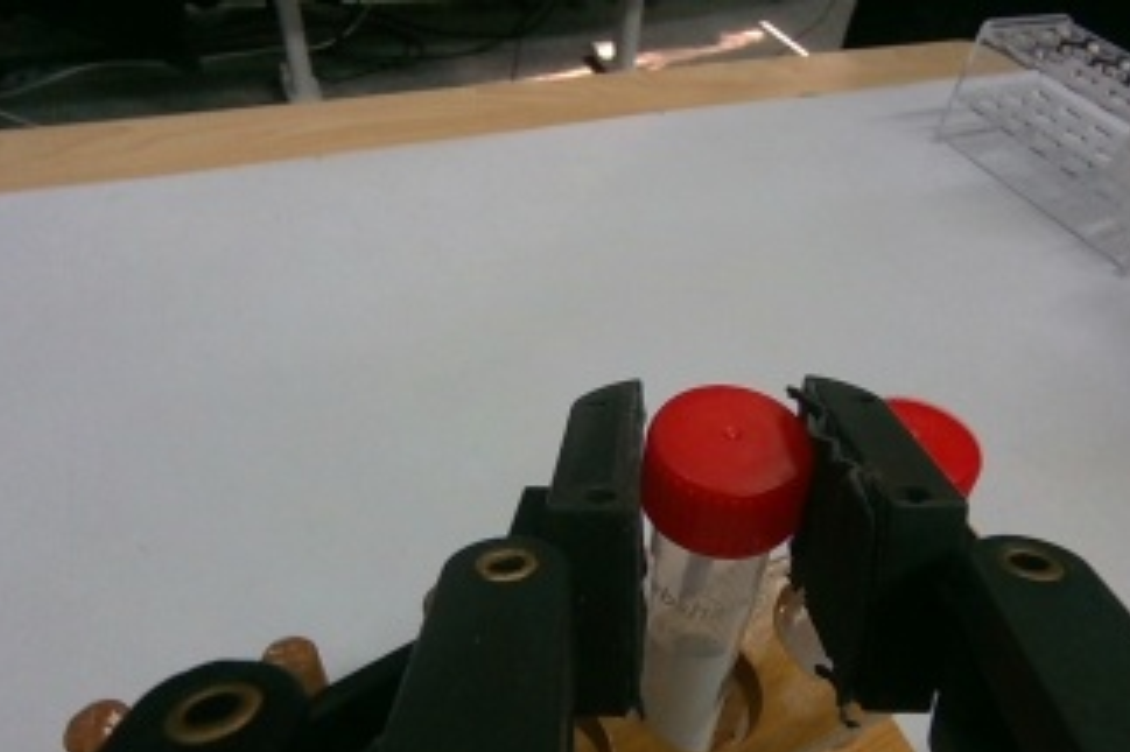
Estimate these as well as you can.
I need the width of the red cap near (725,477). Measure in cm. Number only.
1.8
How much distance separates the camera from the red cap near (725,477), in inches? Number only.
3.2
